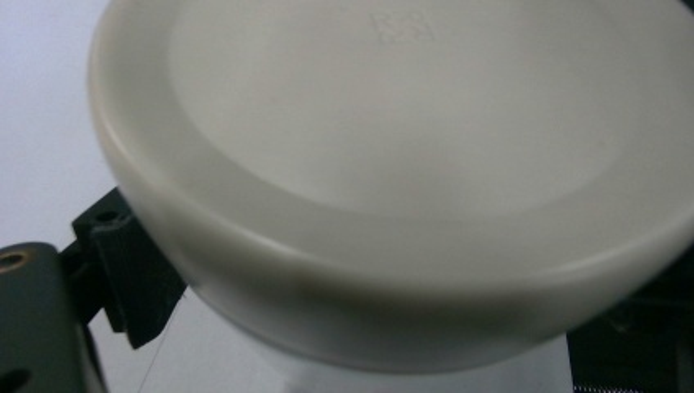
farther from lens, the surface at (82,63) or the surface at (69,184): the surface at (82,63)
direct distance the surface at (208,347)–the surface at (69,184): 14.0 centimeters
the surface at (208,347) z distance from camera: 17.4 centimeters
